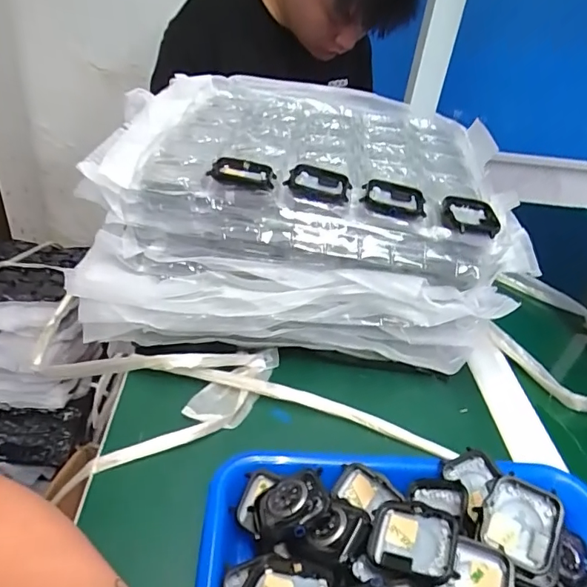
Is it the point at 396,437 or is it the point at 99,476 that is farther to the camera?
the point at 396,437

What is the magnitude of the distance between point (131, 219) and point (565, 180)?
51.23 inches

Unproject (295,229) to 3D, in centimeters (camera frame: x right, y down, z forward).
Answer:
(0.1, -4.7, 35.7)

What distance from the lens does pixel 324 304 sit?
38.5 cm

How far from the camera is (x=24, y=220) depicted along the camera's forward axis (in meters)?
1.325

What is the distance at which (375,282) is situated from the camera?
370mm

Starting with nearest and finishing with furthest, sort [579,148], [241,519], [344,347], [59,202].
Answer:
[241,519] → [344,347] → [579,148] → [59,202]

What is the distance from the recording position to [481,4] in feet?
2.569

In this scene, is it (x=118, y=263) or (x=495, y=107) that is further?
(x=495, y=107)

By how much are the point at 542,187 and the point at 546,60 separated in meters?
0.413

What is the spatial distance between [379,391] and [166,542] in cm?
20.5

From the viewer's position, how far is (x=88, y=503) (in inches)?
12.86

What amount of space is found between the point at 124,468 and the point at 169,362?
86mm

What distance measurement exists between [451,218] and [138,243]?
236 mm

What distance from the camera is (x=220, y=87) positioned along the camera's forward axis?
0.544 meters

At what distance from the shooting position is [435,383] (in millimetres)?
421

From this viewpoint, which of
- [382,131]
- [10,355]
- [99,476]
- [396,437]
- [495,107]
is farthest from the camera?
[495,107]

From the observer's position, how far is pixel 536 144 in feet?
3.959

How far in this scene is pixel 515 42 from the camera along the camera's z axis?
92.7cm

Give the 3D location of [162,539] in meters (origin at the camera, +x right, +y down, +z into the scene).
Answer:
(-0.092, 0.173, 0.342)

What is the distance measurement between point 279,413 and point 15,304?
2.227 feet

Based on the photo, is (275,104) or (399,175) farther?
(275,104)

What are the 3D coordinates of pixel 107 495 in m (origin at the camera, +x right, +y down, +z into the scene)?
(-0.126, 0.137, 0.331)
